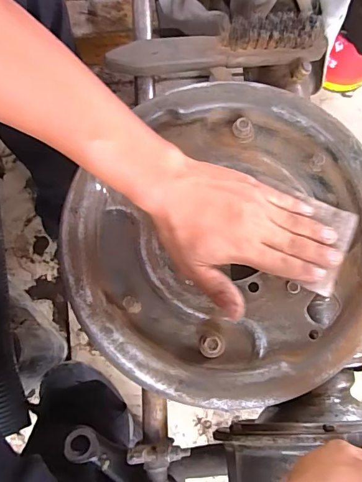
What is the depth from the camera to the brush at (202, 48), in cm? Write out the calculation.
Opposite edges: (105, 58), (324, 33)
Physical size parallel to the image plane ≈ 23.3 cm
Size in pixels = √((324 - 105)² + (58 - 33)²) = 220 px
Focal length ≈ 410 px
Depth = focal length · physical size / size in pixels = 410 · 23.3 / 220 = 43.4 cm
